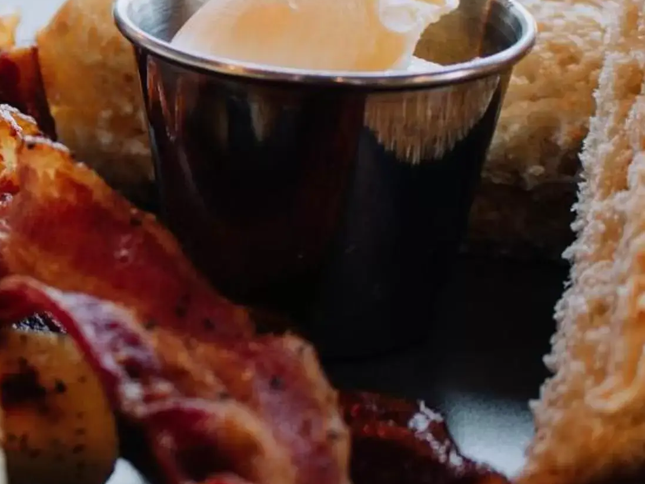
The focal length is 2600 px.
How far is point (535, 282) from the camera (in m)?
0.462
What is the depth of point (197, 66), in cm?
43.3
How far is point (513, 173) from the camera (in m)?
0.466
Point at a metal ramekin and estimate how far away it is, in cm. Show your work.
Position in the image: (323, 162)
Opposite edges: (143, 91), (468, 207)
Size in pixels = sqrt((468 - 143)^2 + (207 - 91)^2) = 345 px
Physical size ≈ 5.8 cm
Depth = focal length * physical size / size in pixels = 2600 * 5.8 / 345 = 43.7 cm
